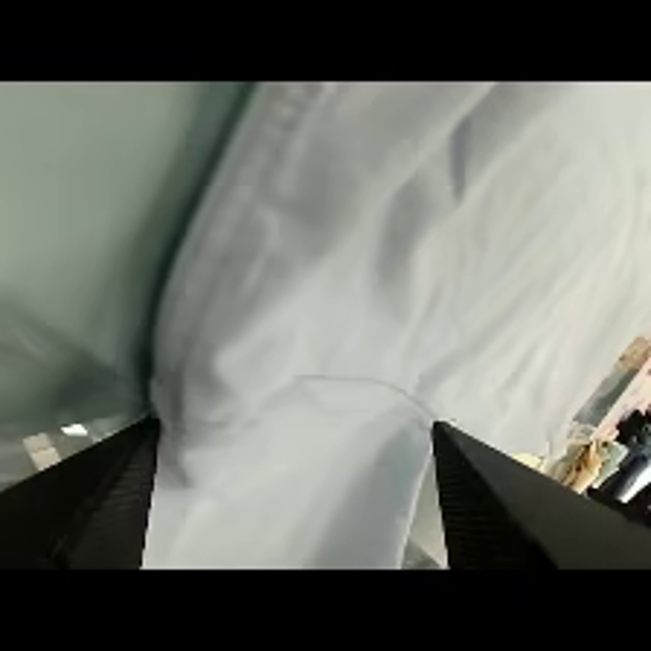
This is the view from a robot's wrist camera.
[INFO] pixel (x=68, y=117) distance from lens: 11 cm
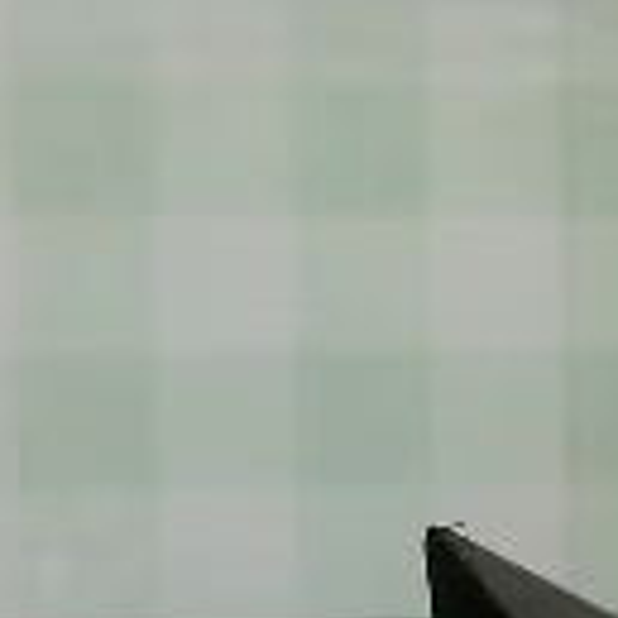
[INFO] pixel (x=280, y=146) distance from lens: 33 cm
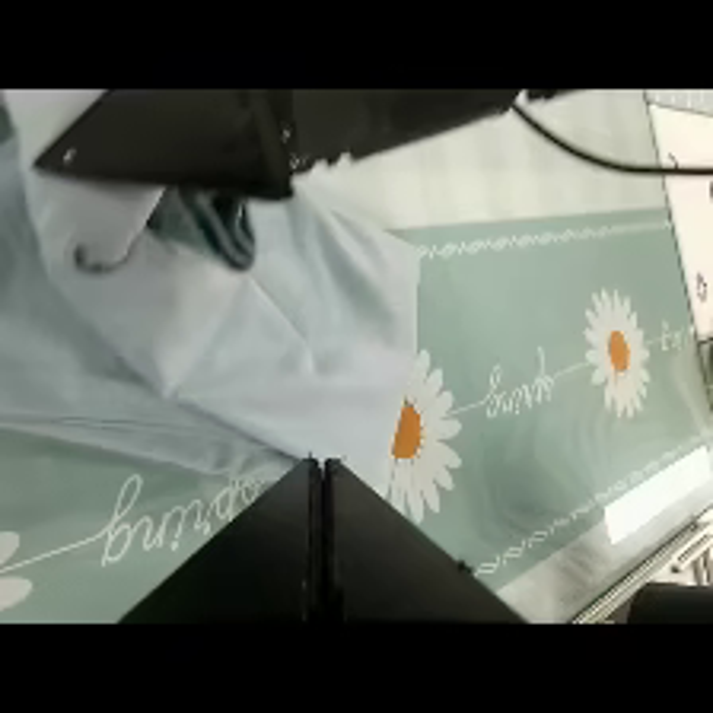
[INFO] pixel (x=612, y=319) distance from lens: 72 cm
